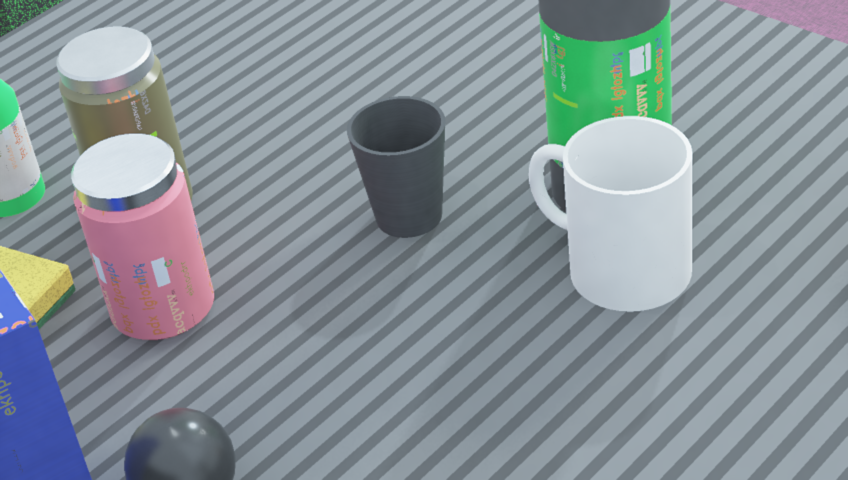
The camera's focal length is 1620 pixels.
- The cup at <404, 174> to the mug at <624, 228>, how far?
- 0.169 m or so.
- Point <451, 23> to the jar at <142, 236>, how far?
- 0.431 m or so.
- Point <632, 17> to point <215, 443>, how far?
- 0.381 m or so.
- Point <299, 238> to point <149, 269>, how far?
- 0.148 m or so.
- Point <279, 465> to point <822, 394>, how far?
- 0.342 m or so.
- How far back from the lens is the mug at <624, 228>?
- Around 1.041 m.
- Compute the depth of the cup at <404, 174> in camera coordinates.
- The depth is 1.124 m.
